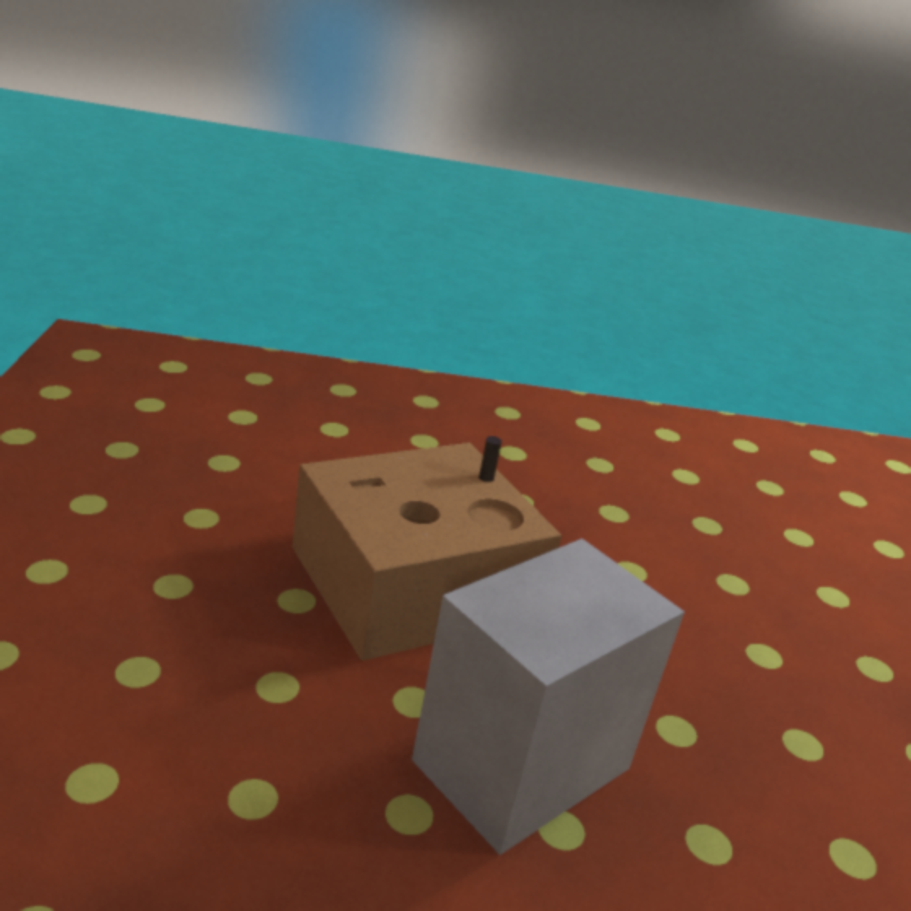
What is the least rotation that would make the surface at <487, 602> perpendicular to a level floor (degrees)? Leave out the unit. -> 90
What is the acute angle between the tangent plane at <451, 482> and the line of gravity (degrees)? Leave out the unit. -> 90
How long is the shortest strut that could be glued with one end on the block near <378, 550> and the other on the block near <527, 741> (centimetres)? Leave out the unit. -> 4
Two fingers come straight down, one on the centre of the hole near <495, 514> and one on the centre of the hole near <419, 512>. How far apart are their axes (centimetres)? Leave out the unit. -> 3
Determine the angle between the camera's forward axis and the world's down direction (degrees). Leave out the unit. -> 61
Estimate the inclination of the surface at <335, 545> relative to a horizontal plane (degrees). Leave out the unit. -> 90
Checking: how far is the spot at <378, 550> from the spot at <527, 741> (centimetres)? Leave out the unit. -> 11
